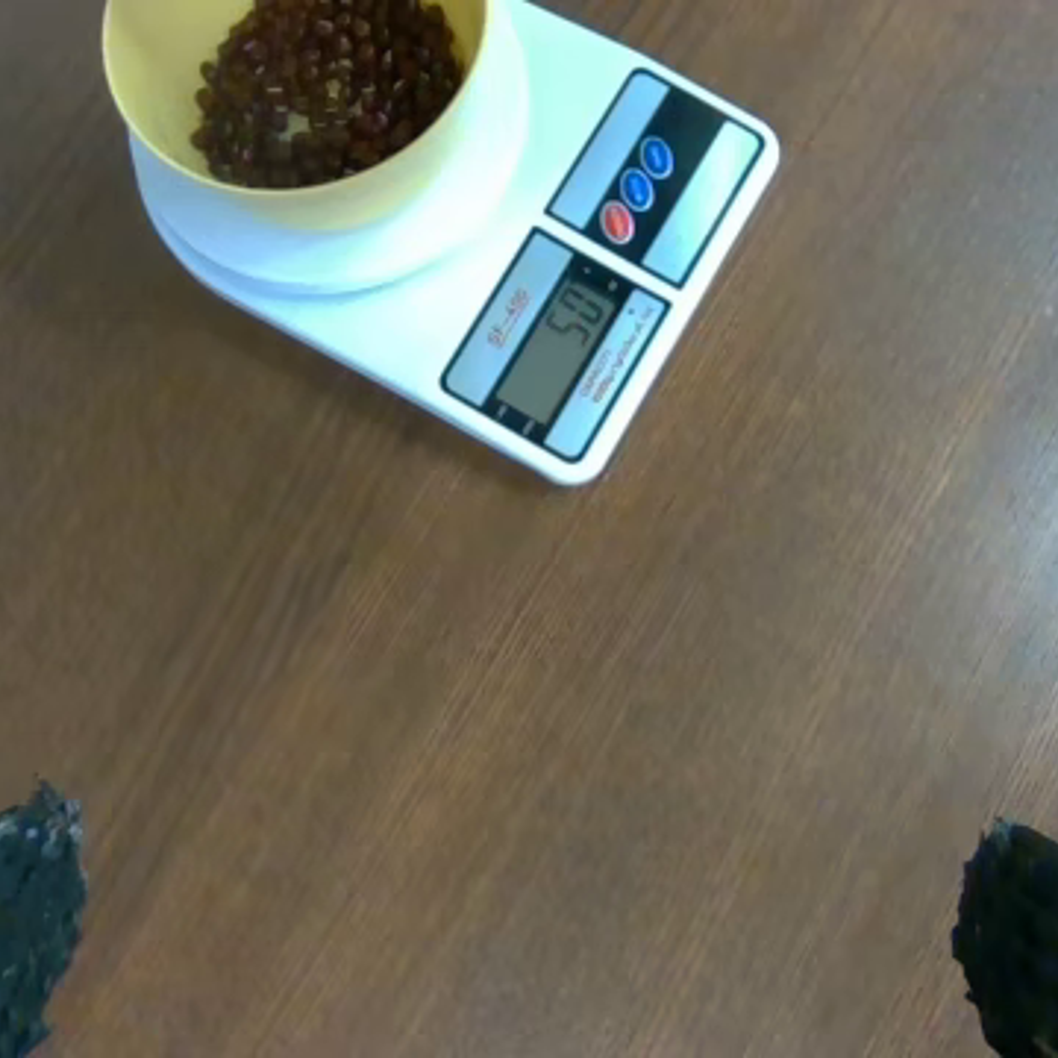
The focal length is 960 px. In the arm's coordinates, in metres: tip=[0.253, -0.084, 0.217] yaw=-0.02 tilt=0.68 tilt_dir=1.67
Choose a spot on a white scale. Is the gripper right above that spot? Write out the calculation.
White scale: pixel (506, 304)
Spot straight below the gripper: (595, 781)
Gap right in the picture ~ -0.030 m
Gap up in the picture ~ 0.160 m
Picture right, in the arm's axes = (cos(yaw), sin(yaw)) = (cos(-0.02), sin(-0.02)) = (1.000, -0.020)
Picture up, in the arm's axes = (-sin(yaw), cos(yaw)) = (0.020, 1.000)
Move = gap right * picture right + gap up * picture up = -0.030 * (1.000, -0.020) + 0.160 * (0.020, 1.000) = (-0.027, 0.161) m
Goal = tip + move = (0.253, -0.084) + (-0.027, 0.161) = (0.226, 0.077) m
Distance to move = sqrt((-0.027)**2 + 0.161**2) = 0.163 m
Lined up (within 0.02 m)? 0.163 >= 0.02, so no
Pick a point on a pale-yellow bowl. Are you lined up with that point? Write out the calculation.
Pale-yellow bowl: pixel (330, 207)
Spot straight below the gripper: (595, 781)
Gap right in the picture ~ -0.078 m
Gap up in the picture ~ 0.170 m
Picture right, in the arm's axes = (cos(yaw), sin(yaw)) = (cos(-0.02), sin(-0.02)) = (1.000, -0.020)
Picture up, in the arm's axes = (-sin(yaw), cos(yaw)) = (0.020, 1.000)
Move = gap right * picture right + gap up * picture up = -0.078 * (1.000, -0.020) + 0.170 * (0.020, 1.000) = (-0.075, 0.172) m
Goal = tip + move = (0.253, -0.084) + (-0.075, 0.172) = (0.178, 0.088) m
Distance to move = sqrt((-0.075)**2 + 0.172**2) = 0.188 m
Lined up (within 0.02 m)? 0.188 >= 0.02, so no
